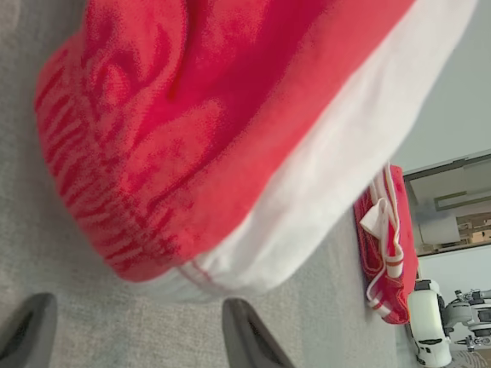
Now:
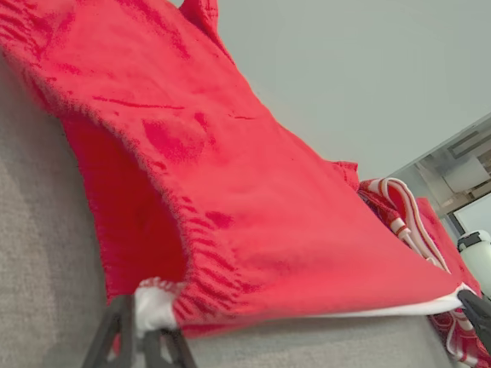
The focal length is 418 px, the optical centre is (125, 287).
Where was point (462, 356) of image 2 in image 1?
[377, 304]
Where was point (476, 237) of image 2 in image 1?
[426, 284]
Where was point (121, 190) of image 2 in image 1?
out of view
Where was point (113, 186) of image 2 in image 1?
out of view
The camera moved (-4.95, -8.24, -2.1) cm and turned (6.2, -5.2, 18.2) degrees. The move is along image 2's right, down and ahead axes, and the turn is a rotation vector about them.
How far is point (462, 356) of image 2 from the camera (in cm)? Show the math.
Match in image 1: (377, 304)
Lens distortion: too large to triangulate
Depth ~ 36.4 cm
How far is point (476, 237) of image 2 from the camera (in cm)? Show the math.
Match in image 1: (426, 284)
Lens distortion: too large to triangulate
Depth ~ 261.5 cm
